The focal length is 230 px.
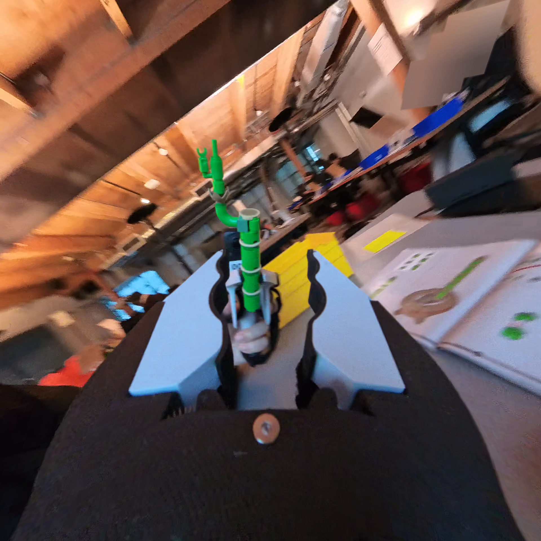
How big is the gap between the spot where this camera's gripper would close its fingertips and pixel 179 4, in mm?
3618

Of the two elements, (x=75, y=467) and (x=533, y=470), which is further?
(x=533, y=470)

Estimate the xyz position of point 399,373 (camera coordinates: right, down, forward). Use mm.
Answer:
(37, 30, 65)

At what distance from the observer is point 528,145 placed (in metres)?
2.153

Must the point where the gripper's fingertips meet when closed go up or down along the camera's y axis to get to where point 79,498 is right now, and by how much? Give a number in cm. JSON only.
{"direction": "down", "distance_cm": 5.5}

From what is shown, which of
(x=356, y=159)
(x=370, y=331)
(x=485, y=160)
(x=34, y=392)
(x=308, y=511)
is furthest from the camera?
(x=356, y=159)

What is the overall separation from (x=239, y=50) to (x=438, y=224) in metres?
3.273

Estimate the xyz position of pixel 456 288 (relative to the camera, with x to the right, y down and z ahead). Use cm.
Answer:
(21.8, 2.1, 26.6)

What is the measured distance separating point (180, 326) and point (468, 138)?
262.6cm

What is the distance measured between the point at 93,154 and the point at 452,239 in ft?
12.542

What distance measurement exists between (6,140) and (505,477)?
391.4 centimetres

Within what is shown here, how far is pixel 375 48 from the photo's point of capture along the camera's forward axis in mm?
2771

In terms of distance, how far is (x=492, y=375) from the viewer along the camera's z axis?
175 mm

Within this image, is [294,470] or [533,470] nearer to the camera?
[294,470]

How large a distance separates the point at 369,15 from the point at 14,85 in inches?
151.08

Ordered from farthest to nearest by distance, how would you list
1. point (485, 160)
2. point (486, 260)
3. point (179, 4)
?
1. point (179, 4)
2. point (485, 160)
3. point (486, 260)

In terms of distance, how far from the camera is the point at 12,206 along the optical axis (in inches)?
106.38

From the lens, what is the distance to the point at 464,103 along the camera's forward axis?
1.829 m

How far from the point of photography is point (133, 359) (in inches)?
2.74

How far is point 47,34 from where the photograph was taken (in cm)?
208.3

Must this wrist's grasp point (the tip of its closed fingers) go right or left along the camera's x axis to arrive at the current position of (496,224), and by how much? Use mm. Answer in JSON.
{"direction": "right", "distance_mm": 324}

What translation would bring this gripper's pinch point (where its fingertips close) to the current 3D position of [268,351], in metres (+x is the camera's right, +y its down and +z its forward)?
(0.000, 0.113, 0.126)

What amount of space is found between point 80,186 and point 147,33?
2.025 m

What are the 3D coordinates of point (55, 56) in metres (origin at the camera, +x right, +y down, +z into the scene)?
(-2.134, -2.131, 2.258)

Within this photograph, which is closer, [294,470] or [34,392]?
[294,470]

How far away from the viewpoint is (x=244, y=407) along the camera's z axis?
339 millimetres

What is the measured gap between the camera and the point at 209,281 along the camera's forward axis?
0.104 meters
